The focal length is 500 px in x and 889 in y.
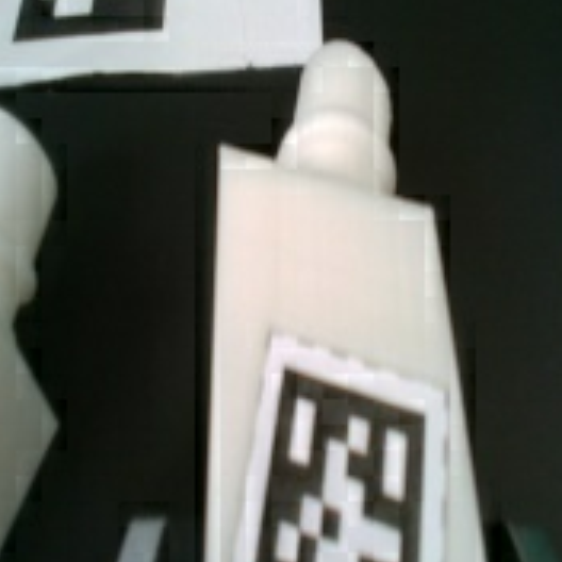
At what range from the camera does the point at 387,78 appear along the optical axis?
0.151 metres

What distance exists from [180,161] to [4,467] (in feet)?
0.205

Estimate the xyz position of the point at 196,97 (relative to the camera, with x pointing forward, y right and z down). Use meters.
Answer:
(0.152, -0.025, -0.031)

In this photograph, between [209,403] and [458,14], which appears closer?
[209,403]

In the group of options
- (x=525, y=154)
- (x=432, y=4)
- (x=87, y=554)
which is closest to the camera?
(x=87, y=554)

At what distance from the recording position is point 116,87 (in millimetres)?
156

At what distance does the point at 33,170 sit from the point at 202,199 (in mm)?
41

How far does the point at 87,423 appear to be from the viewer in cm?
12.1

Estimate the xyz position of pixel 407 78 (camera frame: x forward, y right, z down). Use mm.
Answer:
(150, 38, -34)

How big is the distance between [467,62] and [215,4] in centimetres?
8.0

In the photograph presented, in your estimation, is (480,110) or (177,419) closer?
(177,419)

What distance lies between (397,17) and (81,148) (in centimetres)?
9.8

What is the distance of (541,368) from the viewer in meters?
0.118

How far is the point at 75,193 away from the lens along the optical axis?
143mm

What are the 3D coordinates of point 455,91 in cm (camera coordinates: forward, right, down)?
(14.7, 5.1, -3.2)

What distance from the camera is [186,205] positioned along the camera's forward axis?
14.0 cm

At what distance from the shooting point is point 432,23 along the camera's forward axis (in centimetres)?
15.7

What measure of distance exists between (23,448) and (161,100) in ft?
0.224

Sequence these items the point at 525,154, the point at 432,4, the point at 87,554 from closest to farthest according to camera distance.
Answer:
1. the point at 87,554
2. the point at 525,154
3. the point at 432,4

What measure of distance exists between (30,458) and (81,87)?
7.0cm

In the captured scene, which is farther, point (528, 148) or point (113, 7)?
point (113, 7)

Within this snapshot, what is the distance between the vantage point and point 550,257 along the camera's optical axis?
12.7 centimetres

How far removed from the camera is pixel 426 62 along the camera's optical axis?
152 millimetres
